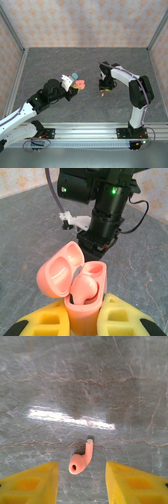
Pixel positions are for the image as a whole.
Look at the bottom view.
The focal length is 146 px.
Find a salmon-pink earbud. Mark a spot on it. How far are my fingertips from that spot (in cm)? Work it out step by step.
Where the fingertips would meet: at (82, 468), depth ~ 9.3 cm
Salmon-pink earbud: at (81, 461), depth ~ 12.0 cm
Ahead = object depth - fingertip depth = 12.0 - 9.3 = 2.7 cm
Right of the fingertips ~ -0.1 cm
Down from the fingertips ~ 0.4 cm
Total distance = sqrt(ahead**2 + right**2 + down**2) = sqrt(2.7**2 + (-0.1)**2 + 0.4**2) = 2.7 cm
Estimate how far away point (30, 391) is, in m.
0.110
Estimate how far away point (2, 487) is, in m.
0.061
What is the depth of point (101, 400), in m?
0.105
